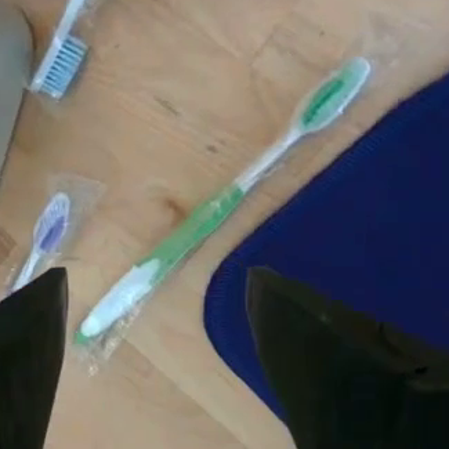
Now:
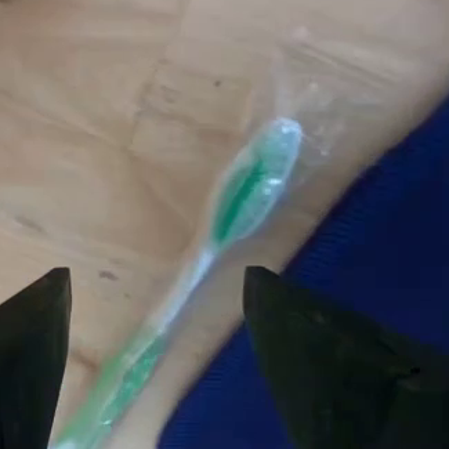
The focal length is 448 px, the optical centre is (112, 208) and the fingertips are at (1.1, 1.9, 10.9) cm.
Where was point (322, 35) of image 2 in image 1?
[398, 12]
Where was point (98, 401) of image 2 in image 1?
[182, 234]
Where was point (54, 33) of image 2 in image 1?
out of view
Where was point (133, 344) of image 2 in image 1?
[218, 197]
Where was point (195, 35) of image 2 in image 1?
out of view
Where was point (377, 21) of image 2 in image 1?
[431, 12]
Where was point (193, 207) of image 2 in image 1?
[283, 111]
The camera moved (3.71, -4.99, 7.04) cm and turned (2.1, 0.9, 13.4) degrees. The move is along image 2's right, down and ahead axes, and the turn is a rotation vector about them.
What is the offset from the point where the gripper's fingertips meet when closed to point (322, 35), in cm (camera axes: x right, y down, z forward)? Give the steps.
In image 1: (398, 12)
Lens distortion: too large to triangulate
Estimated depth ≈ 10.1 cm
Right of the camera = (x - centre x) × depth / focal length = (322 - 112) × 10.1 / 448 = 4.7 cm
Down from the camera = (y - centre y) × depth / focal length = (35 - 208) × 10.1 / 448 = -3.9 cm
From the fingertips = (right, down, depth) - fingertips = (4.7, -3.9, 10.1) - (1.1, 1.9, 10.9) = (3.6, -5.8, -0.8) cm
If I closed now, would that point be between the fingertips? no
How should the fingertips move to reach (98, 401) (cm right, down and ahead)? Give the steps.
In image 1: (182, 234)
Lens distortion: small
Without the rotation = (182, 234) rotated by (-2.1, -0.9, -13.4) degrees = (181, 234)
Parallax in y = 234 - 401 = -167 px
Pixels from centre = 234 - 208 = 26 px
Depth = (focal length × move down - pixels from centre × move ahead) / parallax = (448 × (-4.99) - 26 × 7.04) / (-167) = (-2235.52 - 183.04) / (-167) = -2418.56 / (-167) = 14.5 cm
Right of the camera = (x - centre x) × depth / focal length = (98 - 112) × 14.5 / 448 = -0.5 cm
Down from the camera = (y - centre y) × depth / focal length = (401 - 208) × 14.5 / 448 = 6.2 cm
From the fingertips = (right, down, depth) - fingertips = (-0.5, 6.2, 14.5) - (1.1, 1.9, 10.9) = (-1.6, 4.3, 3.6) cm
If I closed now, would that point be between the fingertips? no
